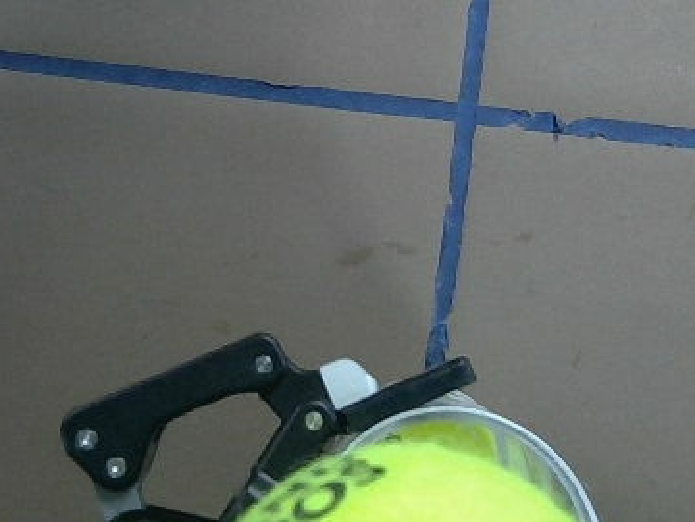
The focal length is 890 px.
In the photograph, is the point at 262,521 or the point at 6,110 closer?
the point at 262,521

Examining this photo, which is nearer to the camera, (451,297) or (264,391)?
(264,391)

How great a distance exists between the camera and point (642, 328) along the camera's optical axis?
1.415 ft

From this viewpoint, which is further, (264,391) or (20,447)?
(20,447)

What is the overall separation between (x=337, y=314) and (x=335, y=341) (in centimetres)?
1.3

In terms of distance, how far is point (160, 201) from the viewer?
0.45m

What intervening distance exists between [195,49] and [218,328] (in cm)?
14.3

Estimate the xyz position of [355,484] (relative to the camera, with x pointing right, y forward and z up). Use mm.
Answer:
(1, 157, -39)

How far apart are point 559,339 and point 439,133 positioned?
0.12 m

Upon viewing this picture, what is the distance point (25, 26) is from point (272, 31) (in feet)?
0.43

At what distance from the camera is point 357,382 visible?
0.775 ft

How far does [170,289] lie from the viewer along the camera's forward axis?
1.461ft

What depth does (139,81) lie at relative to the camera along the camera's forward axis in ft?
1.48

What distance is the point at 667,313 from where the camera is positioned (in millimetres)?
431

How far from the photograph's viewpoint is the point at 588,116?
43.8 cm

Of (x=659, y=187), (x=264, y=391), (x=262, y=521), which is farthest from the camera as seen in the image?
(x=659, y=187)

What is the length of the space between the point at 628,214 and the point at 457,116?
95 millimetres

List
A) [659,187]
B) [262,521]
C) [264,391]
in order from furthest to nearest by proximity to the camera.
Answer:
[659,187], [264,391], [262,521]

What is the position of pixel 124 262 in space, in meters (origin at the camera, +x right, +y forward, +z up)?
(-0.113, 0.447, -0.001)

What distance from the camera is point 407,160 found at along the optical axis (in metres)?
0.44

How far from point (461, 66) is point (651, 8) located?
97mm

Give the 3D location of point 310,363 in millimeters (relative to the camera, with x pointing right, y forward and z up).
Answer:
(-18, 439, -50)

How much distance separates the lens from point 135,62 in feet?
1.49
